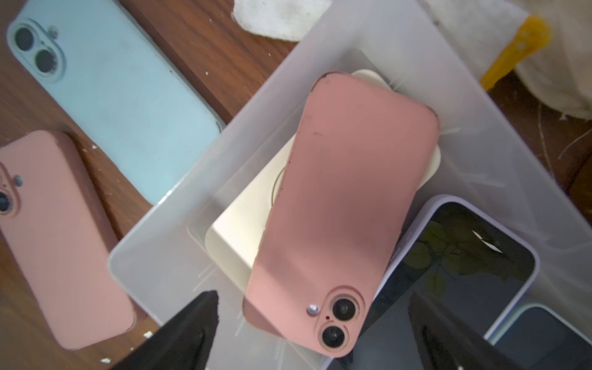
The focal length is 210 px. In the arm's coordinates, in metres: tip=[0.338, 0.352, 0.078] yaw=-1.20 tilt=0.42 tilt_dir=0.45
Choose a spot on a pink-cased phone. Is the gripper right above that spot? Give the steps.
Pink-cased phone: pixel (368, 133)
Going straight down, the gripper lands at: (303, 273)
Offset right in the picture ≈ 0.036 m
Offset up in the picture ≈ 0.078 m
Picture right, in the arm's axes = (cos(yaw), sin(yaw)) = (cos(-1.20), sin(-1.20)) = (0.362, -0.932)
Picture up, in the arm's axes = (-sin(yaw), cos(yaw)) = (0.932, 0.362)
Move = offset right × picture right + offset up × picture up = 0.036 × (0.362, -0.932) + 0.078 × (0.932, 0.362) = (0.086, -0.005) m
Target = tip + move = (0.338, 0.352) + (0.086, -0.005) = (0.424, 0.347) m
Length of the move = √(0.086² + (-0.005)²) = 0.086 m
Lined up (within 0.02 m)? 0.086 ≥ 0.02, so no
